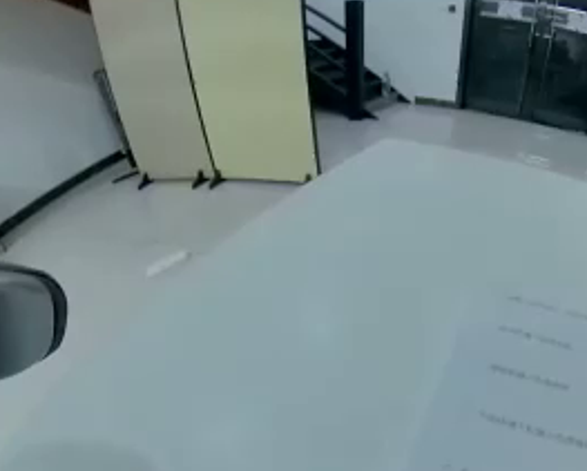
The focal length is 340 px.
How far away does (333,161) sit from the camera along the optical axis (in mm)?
2823

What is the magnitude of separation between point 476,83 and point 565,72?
1.18 metres

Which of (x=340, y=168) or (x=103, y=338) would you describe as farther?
(x=103, y=338)

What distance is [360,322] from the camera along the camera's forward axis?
0.577 ft

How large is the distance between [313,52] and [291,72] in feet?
8.65

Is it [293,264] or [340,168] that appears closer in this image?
[293,264]

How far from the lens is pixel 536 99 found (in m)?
3.78

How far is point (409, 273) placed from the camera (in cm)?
20.4

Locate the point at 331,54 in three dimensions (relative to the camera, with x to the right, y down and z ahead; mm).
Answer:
(352, -2263, 4307)

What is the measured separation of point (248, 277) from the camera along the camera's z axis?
231 mm

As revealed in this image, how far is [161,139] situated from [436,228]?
117.88 inches

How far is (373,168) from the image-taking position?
0.36m

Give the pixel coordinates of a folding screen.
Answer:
(233, 34)

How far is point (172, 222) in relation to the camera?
2.35m

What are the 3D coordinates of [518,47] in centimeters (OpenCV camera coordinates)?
(257.1, -263.2, 370.1)

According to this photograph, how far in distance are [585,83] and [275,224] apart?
503.3 centimetres

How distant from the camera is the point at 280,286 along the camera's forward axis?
0.709ft

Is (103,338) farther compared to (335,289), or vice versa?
(103,338)
